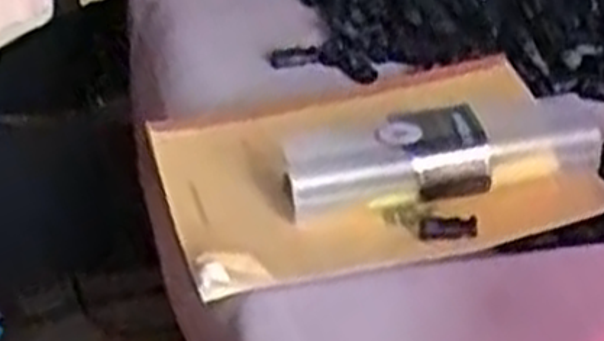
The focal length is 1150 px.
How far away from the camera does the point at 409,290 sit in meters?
0.505

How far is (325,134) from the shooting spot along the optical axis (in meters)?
0.577

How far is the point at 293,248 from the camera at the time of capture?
21.10 inches

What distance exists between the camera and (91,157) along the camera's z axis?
32.36 inches

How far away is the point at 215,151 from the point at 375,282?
12.2 cm

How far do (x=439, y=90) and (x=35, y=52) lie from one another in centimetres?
26.7

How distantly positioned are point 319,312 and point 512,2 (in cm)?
28.2

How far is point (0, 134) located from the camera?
0.769m

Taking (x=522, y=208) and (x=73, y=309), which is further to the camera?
(x=73, y=309)

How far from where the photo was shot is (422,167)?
21.77 inches

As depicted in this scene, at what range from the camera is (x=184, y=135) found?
603mm

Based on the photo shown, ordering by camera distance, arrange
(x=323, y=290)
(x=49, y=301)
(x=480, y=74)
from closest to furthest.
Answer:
(x=323, y=290) → (x=480, y=74) → (x=49, y=301)

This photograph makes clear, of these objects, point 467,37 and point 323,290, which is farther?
point 467,37

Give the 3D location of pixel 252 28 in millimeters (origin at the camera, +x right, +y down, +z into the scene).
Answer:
(-31, -89, 723)

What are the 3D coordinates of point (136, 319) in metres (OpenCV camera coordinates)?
(-0.120, 0.109, 0.846)

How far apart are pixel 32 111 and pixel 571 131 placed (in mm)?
372

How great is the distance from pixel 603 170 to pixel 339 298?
6.21 inches

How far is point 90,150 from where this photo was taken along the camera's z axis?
819 millimetres

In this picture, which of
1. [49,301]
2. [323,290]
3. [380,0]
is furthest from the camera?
[49,301]

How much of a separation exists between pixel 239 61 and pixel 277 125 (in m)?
0.099

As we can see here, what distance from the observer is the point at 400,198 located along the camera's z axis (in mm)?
552

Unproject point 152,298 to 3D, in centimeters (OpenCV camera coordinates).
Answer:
(-10.9, 9.3, 84.8)

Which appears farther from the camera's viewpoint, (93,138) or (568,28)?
(93,138)
